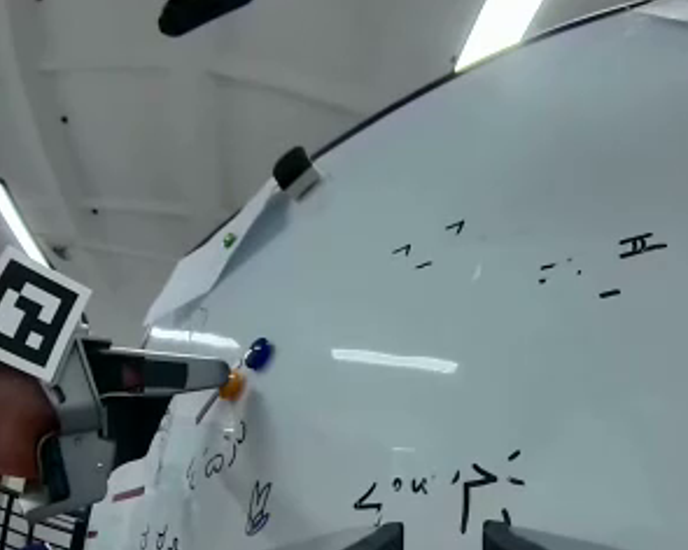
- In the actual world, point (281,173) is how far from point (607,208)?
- Estimated: 17.3 inches.
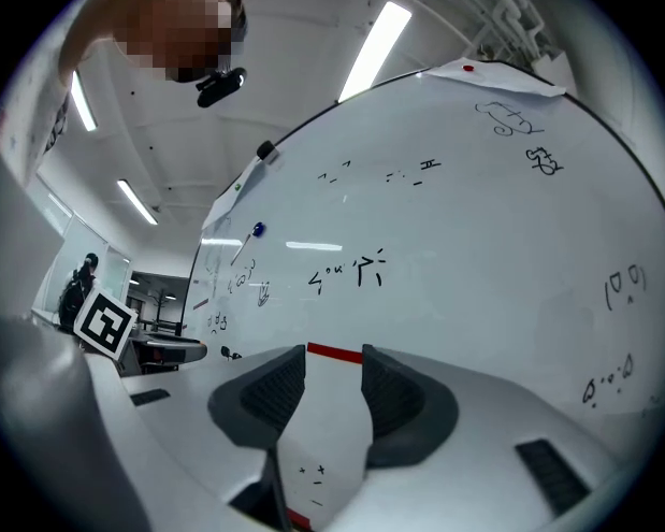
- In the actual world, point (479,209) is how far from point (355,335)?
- Estimated: 6.6 inches.
